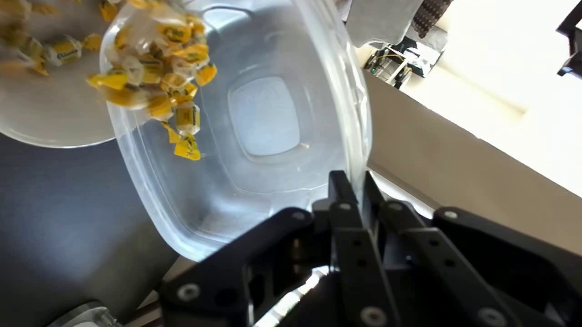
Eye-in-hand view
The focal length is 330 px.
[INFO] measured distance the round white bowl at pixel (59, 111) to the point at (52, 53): 4.2 cm.
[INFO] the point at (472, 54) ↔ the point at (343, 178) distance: 378.9 cm.
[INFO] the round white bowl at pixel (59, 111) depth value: 24.0 cm.
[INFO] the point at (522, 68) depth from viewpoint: 306.1 cm.
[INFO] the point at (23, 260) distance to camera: 35.0 cm.
